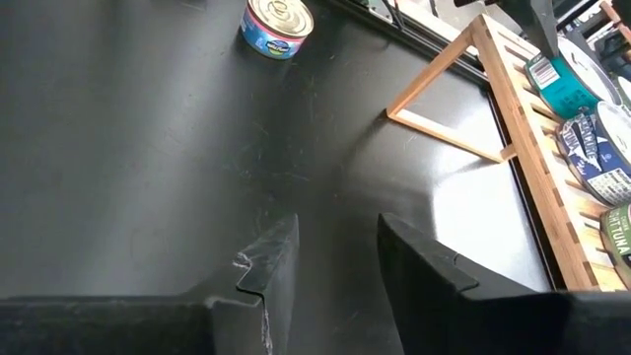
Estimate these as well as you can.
Prompt: With the camera at the origin and axes x forward, y left, z up, what are the coordinates of the silver lid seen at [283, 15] in cm?
Response: [38.6, 3.6, 19.5]

